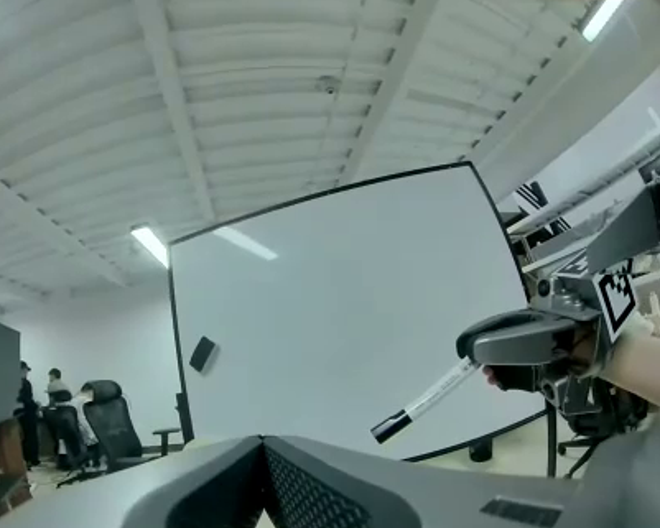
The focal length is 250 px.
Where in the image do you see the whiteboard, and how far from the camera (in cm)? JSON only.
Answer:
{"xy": [334, 321], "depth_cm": 75.1}

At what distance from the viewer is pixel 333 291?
781mm

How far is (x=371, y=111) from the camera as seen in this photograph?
6.950 feet

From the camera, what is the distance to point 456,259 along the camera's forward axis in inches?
32.22

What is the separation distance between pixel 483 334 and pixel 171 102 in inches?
72.24

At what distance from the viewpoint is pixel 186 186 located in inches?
86.78

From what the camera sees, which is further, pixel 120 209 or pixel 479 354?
pixel 120 209

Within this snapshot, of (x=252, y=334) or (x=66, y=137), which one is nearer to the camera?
(x=252, y=334)

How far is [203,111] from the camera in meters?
1.584

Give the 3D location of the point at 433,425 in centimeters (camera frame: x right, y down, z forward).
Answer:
(33.3, 45.7, 64.9)

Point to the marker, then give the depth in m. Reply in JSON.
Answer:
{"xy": [433, 397], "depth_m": 0.218}

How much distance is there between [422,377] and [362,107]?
7.148 feet

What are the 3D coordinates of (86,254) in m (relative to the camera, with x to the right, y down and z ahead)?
(-3.029, -0.274, 2.250)

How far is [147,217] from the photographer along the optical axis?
2.353 meters

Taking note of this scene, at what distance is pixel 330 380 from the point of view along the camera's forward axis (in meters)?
0.693

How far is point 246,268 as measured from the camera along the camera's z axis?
0.805 metres

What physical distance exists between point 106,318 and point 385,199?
4.375 m

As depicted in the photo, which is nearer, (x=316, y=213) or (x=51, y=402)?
(x=316, y=213)

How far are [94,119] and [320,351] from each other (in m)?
2.084
